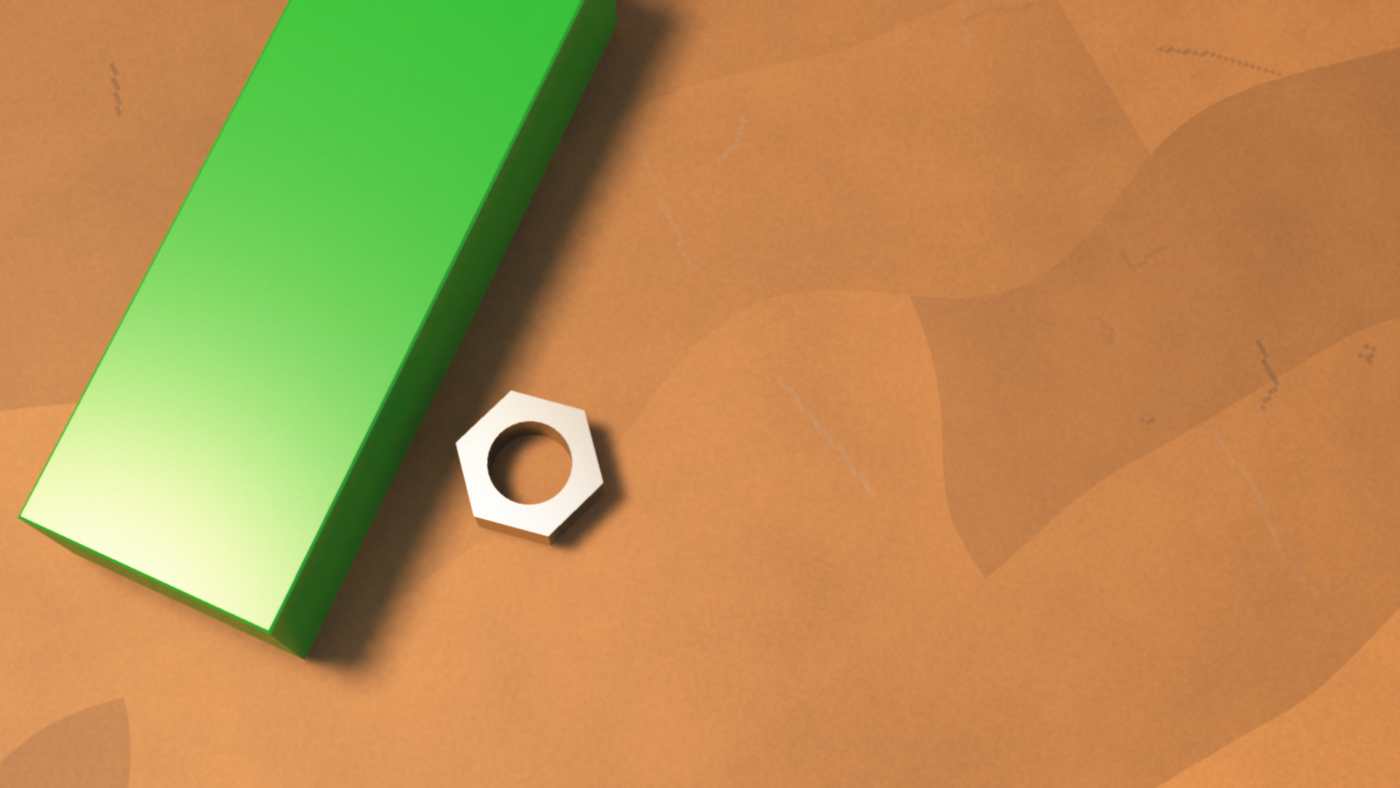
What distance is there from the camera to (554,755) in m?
0.347

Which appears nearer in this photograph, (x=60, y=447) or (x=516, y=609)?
(x=60, y=447)

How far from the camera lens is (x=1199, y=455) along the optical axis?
35.8 cm

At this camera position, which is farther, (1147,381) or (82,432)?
(1147,381)

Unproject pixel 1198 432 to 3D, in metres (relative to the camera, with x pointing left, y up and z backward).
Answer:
(-0.075, -0.006, -0.359)

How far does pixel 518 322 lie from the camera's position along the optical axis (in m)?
0.360

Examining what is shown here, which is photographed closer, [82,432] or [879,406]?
[82,432]

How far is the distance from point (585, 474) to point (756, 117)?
0.064 meters

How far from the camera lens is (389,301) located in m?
0.326

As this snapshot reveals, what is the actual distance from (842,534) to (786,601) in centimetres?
1.3

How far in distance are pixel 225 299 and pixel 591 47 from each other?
7.0 centimetres

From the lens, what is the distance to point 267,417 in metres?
0.322

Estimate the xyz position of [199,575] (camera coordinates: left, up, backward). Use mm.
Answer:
(67, -24, -317)

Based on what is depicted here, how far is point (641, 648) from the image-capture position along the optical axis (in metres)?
0.350

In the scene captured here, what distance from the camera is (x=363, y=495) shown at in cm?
33.7

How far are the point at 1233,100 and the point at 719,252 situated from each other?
0.084 meters

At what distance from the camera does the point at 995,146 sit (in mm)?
368

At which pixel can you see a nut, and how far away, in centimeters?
(512,426), 34.8 centimeters
